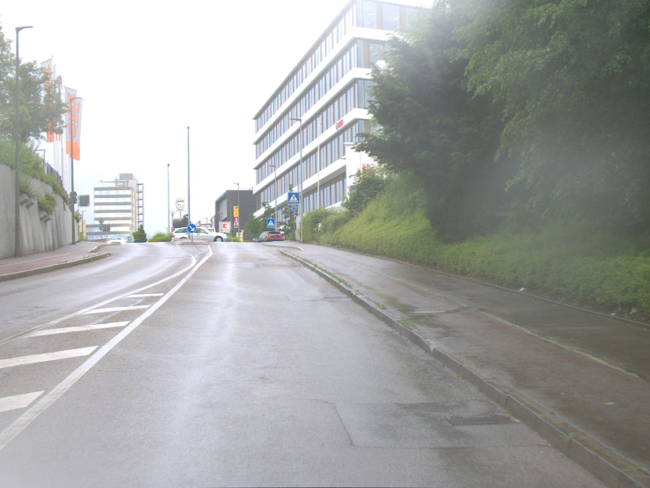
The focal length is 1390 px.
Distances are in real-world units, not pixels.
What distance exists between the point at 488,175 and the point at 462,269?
4380mm

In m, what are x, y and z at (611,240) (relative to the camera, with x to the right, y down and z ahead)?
(5.00, -0.06, 24.35)

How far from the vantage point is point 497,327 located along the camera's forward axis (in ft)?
58.3

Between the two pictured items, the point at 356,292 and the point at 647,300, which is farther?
the point at 356,292

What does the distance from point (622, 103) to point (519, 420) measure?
1250 cm

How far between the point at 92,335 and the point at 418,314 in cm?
519

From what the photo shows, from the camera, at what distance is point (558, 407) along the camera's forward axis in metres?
10.5

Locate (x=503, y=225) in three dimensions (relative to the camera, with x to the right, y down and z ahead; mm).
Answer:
(4654, -494, 36374)

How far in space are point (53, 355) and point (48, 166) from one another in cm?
4649

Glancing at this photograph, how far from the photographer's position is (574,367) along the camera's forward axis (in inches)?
519

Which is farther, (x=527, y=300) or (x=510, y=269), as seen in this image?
(x=510, y=269)

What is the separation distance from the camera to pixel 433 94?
37.6 meters

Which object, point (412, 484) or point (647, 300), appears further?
point (647, 300)

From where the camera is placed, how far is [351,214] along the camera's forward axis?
7647cm

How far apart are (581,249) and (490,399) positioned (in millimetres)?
12443

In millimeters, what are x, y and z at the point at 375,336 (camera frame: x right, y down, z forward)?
(651, 1198, 18119)

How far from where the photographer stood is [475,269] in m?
32.6

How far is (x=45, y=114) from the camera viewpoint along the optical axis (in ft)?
224

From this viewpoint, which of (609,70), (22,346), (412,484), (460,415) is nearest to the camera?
(412,484)

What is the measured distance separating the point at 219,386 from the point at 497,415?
286 centimetres

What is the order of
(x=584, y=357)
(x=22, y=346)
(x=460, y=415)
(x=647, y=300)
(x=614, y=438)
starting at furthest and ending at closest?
1. (x=647, y=300)
2. (x=22, y=346)
3. (x=584, y=357)
4. (x=460, y=415)
5. (x=614, y=438)

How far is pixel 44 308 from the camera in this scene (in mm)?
23041

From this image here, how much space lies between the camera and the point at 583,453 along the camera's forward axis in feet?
29.3
